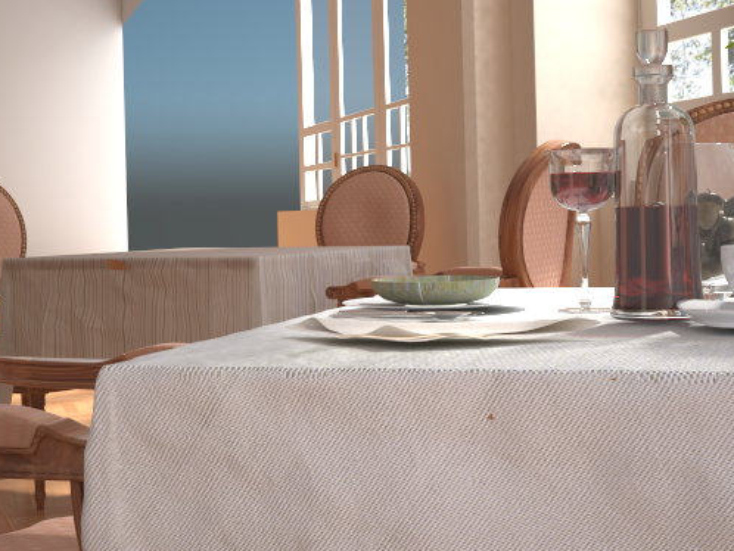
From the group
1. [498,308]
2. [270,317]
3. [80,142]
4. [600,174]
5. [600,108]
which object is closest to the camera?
[600,174]

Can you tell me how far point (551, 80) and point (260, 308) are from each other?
145 cm

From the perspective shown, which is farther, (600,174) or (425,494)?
(600,174)

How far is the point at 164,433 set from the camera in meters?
0.79

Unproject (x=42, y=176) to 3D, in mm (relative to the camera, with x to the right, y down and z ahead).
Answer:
(-4416, -1353, 17688)

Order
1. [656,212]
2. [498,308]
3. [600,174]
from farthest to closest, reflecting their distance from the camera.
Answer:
[498,308], [600,174], [656,212]

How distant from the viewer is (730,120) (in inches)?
76.4

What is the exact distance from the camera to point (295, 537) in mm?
768

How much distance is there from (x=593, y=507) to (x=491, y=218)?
11.2 feet

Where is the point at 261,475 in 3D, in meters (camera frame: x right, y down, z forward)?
(-0.06, 0.12, 0.78)

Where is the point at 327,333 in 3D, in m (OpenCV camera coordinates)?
(-0.03, 0.04, 0.92)

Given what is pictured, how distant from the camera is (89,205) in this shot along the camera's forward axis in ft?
58.7

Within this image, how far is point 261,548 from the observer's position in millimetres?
775

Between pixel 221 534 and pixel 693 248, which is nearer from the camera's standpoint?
pixel 221 534

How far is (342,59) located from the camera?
7223mm

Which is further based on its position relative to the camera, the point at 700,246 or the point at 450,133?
the point at 450,133

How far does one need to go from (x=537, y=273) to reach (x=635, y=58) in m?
1.30

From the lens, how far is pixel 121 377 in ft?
2.63

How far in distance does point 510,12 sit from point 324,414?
349 cm

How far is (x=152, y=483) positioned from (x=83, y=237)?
1749 cm

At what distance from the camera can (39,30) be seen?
693 inches

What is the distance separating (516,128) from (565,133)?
0.59 feet

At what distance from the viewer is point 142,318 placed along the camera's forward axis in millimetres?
3117
